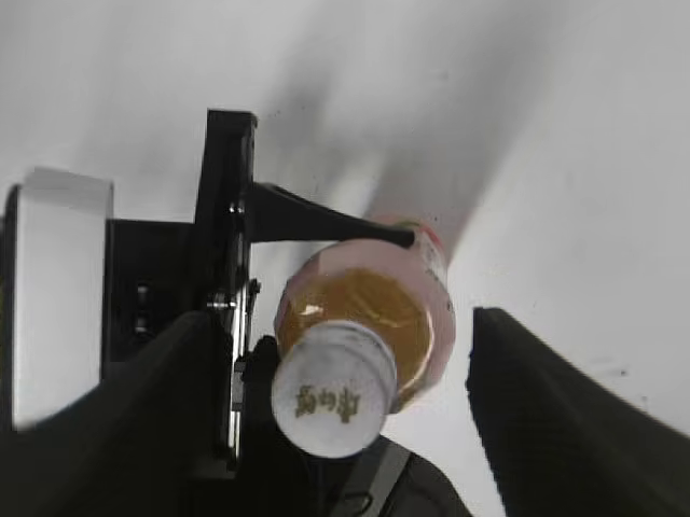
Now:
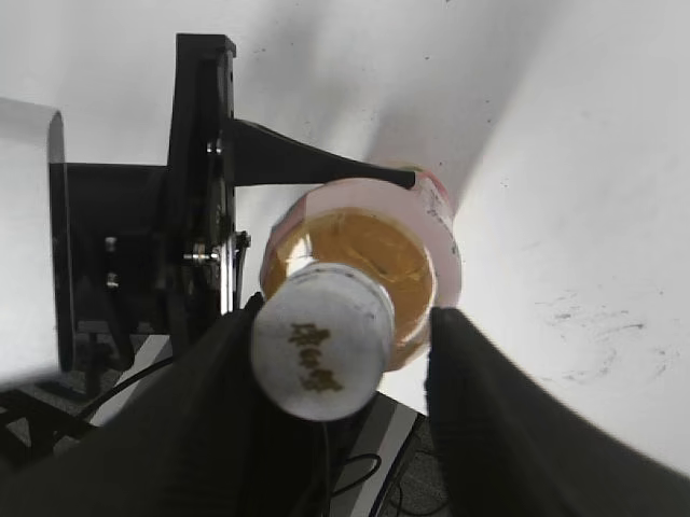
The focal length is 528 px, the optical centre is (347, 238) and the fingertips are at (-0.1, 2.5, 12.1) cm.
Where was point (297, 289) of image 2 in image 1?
[311, 342]
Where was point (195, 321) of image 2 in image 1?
[213, 363]
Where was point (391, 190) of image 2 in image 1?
[393, 250]
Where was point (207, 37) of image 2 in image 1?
[235, 113]
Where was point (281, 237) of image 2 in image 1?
[296, 291]
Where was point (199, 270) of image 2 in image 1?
[217, 316]
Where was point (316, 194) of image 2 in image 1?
[327, 254]
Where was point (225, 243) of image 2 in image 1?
[240, 291]
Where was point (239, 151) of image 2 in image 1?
[260, 211]
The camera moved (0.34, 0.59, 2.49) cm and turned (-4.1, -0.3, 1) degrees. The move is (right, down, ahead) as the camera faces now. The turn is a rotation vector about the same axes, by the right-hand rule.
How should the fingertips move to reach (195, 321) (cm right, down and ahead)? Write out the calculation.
Match in image 1: (213, 363)
Lens distortion: small
Without the rotation = (213, 363) rotated by (4.1, 0.3, -1) degrees = (220, 326)
Shift in x = 220 - 195 = 25 px
Pixels from centre = 220 - 347 = -127 px
Depth = (focal length * move right - pixels from centre * move ahead) / shift = (528 * 0.34 - (-127) * 2.49) / 25 = (179.52 - (-316.23)) / 25 = 495.75 / 25 = 19.8 cm
Right of the camera = (x - centre x) * depth / focal length = (195 - 347) * 19.8 / 528 = -5.7 cm
Down from the camera = (y - centre y) * depth / focal length = (321 - 238) * 19.8 / 528 = 3.1 cm
From the fingertips = (right, down, depth) - fingertips = (-5.7, 3.1, 19.8) - (-0.1, 2.5, 12.1) = (-5.6, 0.6, 7.7) cm
Between the fingers? no
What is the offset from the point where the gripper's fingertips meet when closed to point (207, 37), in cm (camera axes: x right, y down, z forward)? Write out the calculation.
Match in image 1: (235, 113)
Lens distortion: small
Without the rotation = (235, 113) rotated by (4.1, 0.3, -1) degrees = (233, 75)
Shift in y = 75 - 37 = 38 px
Pixels from centre = 75 - 238 = -163 px
Depth = (focal length * move down - pixels from centre * move ahead) / shift = (528 * 0.59 - (-163) * 2.49) / 38 = (311.52 - (-405.87)) / 38 = 717.39 / 38 = 18.9 cm
Right of the camera = (x - centre x) * depth / focal length = (207 - 347) * 18.9 / 528 = -5.0 cm
Down from the camera = (y - centre y) * depth / focal length = (37 - 238) * 18.9 / 528 = -7.2 cm
From the fingertips = (right, down, depth) - fingertips = (-5.0, -7.2, 18.9) - (-0.1, 2.5, 12.1) = (-4.9, -9.7, 6.8) cm
Between the fingers? no
